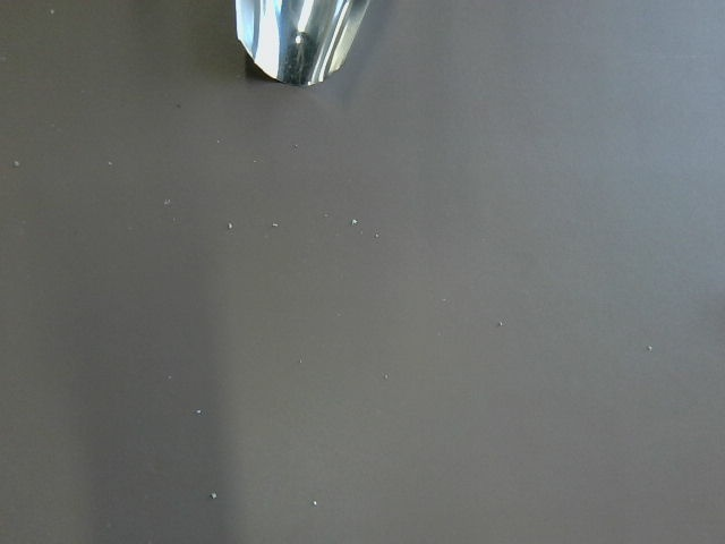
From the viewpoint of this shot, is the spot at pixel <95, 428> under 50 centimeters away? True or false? True.
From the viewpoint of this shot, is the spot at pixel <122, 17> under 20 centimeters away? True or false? False.
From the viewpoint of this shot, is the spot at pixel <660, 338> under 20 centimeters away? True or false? False.
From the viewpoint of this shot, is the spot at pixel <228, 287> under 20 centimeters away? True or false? False.
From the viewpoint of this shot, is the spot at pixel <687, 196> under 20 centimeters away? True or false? False.
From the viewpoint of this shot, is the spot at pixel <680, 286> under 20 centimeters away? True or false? False.
